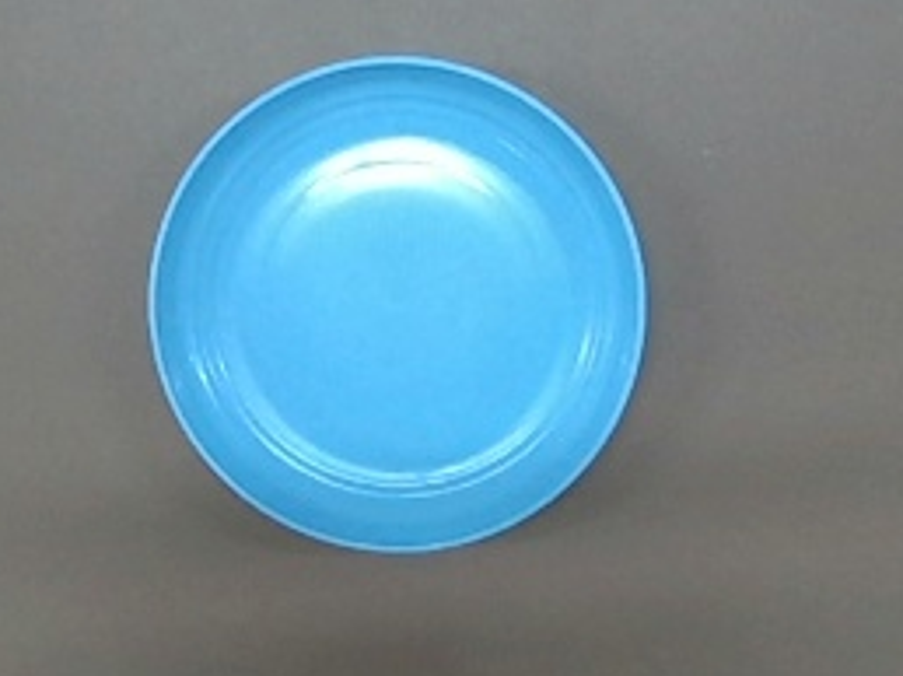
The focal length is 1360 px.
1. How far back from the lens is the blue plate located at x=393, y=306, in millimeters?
555 millimeters
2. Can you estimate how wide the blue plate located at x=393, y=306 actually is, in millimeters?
198 millimeters
